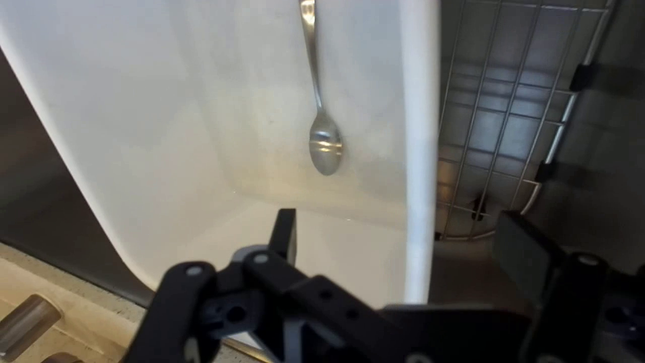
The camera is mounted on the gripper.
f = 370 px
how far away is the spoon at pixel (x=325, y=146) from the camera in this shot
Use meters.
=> 0.383
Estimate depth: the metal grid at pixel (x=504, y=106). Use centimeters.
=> 33.5
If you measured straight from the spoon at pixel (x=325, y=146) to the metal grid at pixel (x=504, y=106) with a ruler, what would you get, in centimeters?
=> 17.2
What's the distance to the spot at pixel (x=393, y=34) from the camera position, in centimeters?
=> 30.8
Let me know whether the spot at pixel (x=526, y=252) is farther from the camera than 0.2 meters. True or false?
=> false
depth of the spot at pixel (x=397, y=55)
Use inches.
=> 12.4
